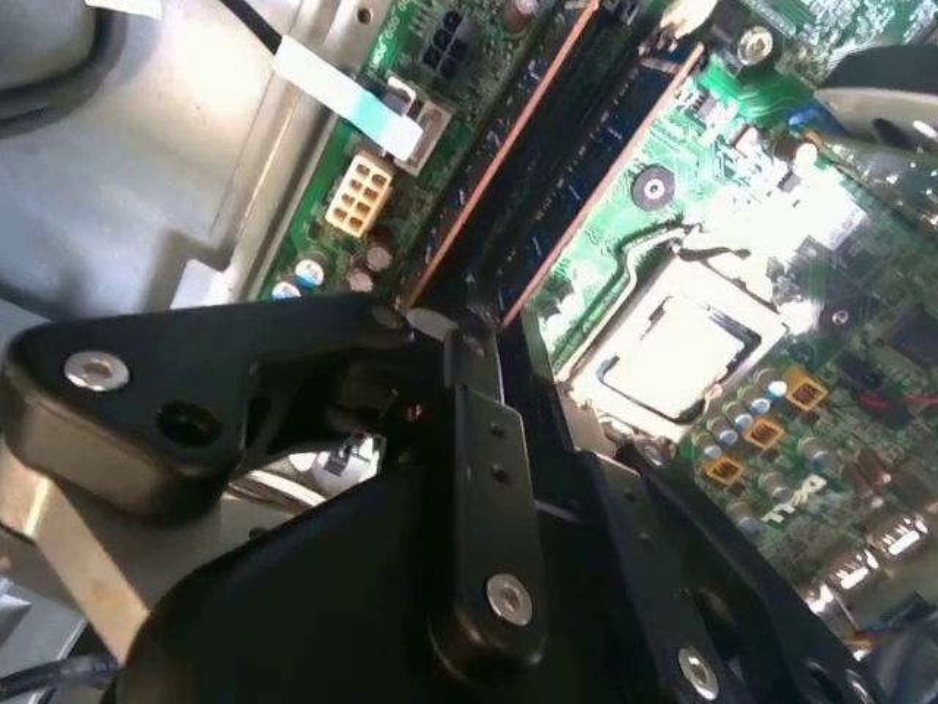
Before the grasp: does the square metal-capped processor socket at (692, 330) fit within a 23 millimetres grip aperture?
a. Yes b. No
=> b
